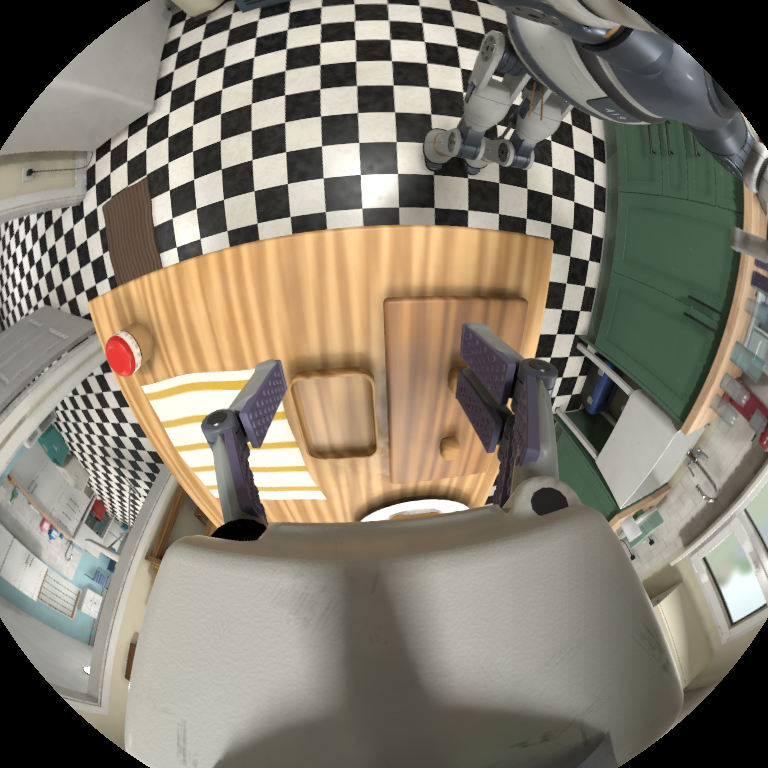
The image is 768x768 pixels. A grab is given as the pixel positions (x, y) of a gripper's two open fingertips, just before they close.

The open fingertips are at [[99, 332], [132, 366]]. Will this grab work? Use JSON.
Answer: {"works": false, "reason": "finger_hits_object"}

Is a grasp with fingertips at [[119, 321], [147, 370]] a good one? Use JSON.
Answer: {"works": true}

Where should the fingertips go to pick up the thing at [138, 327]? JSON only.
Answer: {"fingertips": [[117, 324], [144, 372]]}

